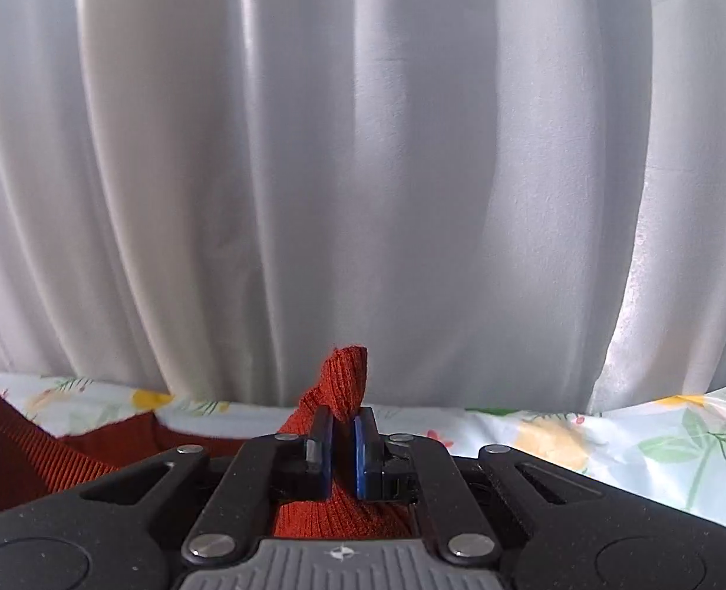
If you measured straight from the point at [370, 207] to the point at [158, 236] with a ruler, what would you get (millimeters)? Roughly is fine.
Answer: I'd say 198 mm.
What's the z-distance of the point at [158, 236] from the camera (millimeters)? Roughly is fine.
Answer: 378 mm or so.
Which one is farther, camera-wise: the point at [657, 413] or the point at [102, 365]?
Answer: Probably the point at [102, 365].
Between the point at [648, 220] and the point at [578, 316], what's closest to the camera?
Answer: The nearer one is the point at [648, 220].
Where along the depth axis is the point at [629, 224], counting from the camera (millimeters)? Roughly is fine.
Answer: I'd estimate 321 mm.
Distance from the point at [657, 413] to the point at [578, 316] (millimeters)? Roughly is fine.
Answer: They're about 121 mm apart.
